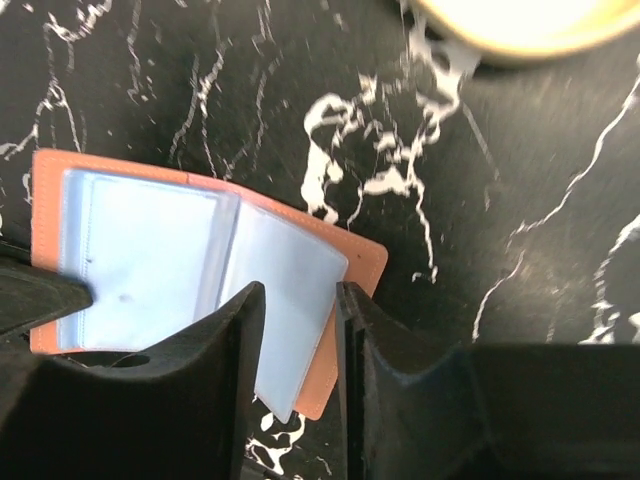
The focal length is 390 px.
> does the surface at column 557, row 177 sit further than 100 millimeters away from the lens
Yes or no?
Yes.
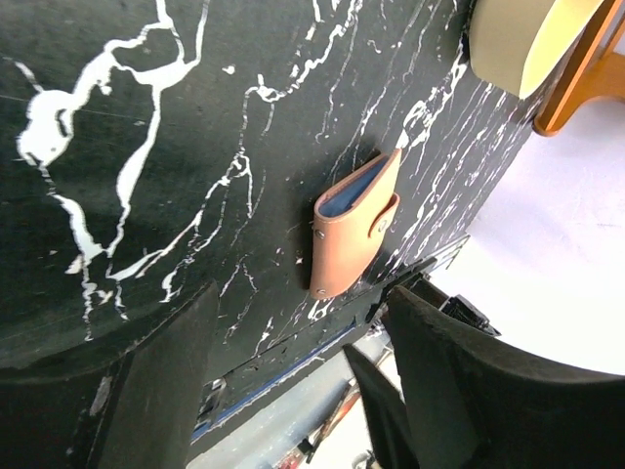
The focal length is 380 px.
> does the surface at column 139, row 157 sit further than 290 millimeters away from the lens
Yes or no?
No.
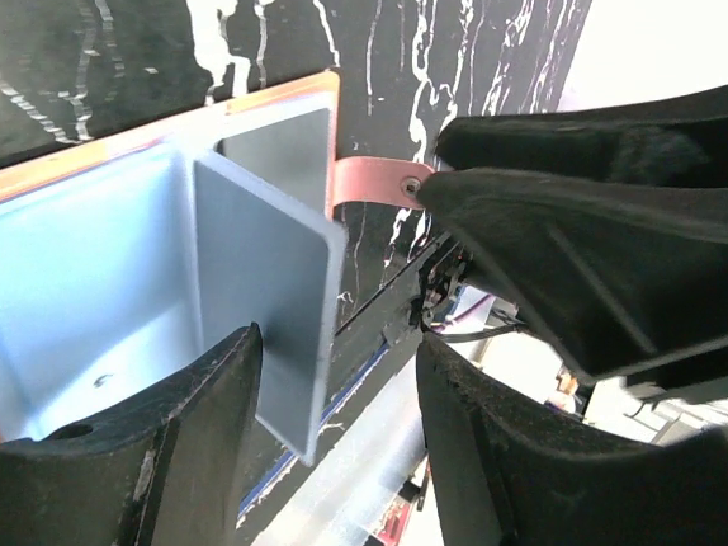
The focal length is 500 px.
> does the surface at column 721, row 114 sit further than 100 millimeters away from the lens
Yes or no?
Yes.
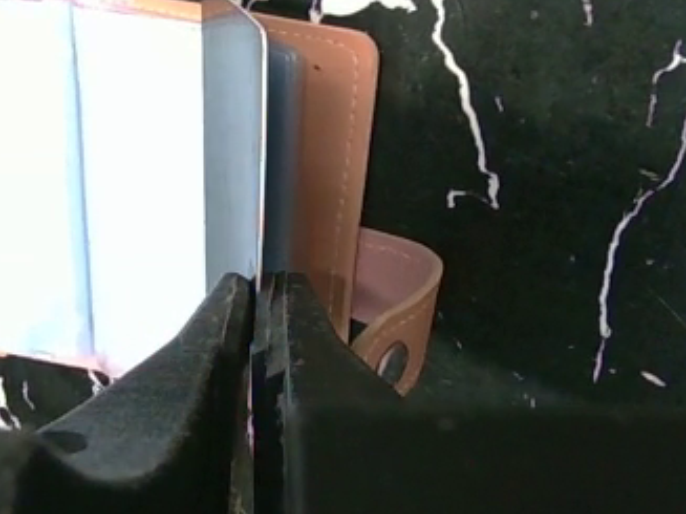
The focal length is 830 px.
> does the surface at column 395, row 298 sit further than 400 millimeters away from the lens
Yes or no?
No.
